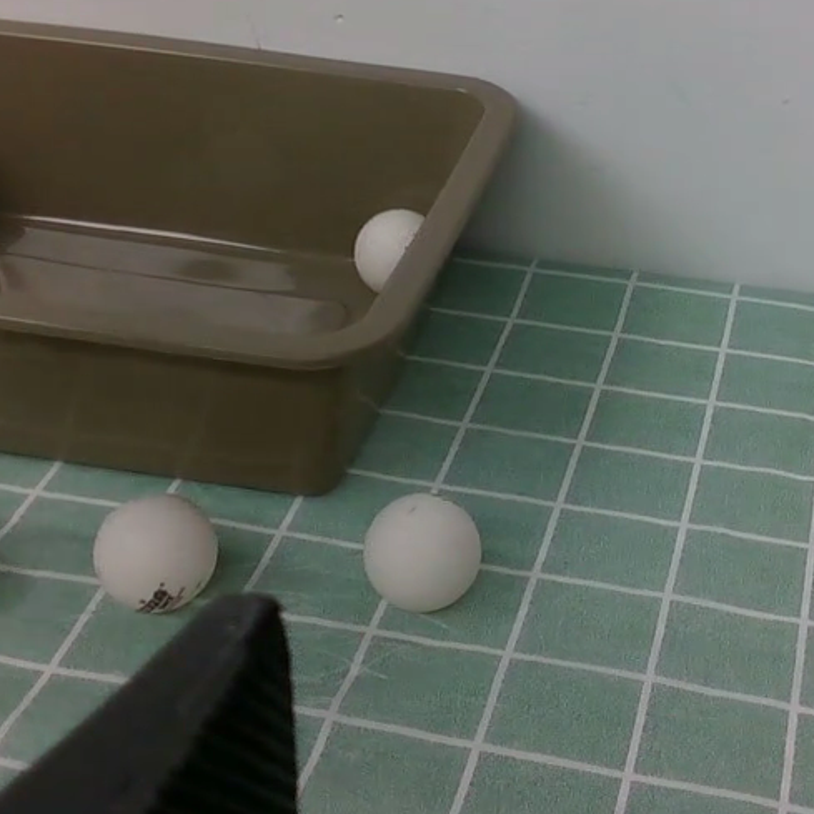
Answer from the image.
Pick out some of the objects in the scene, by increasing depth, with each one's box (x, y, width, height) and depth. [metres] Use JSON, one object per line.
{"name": "white ball", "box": [93, 493, 125, 120], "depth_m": 0.503}
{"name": "white ball", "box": [365, 494, 116, 119], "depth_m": 0.505}
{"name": "white ball", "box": [353, 208, 70, 83], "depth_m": 0.657}

